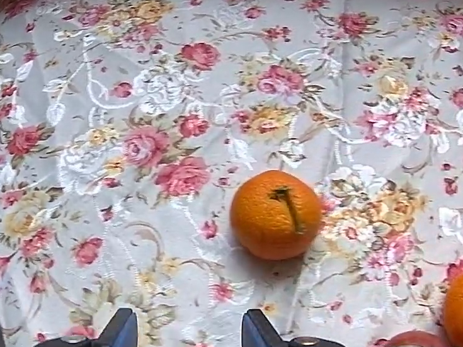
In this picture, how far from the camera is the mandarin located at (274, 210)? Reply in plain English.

It's 0.208 meters away.

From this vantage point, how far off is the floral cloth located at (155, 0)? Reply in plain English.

Roughly 0.326 meters from the viewpoint.

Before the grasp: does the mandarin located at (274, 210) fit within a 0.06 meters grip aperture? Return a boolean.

true

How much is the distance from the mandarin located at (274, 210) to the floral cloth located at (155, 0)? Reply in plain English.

Just about 0.204 meters.

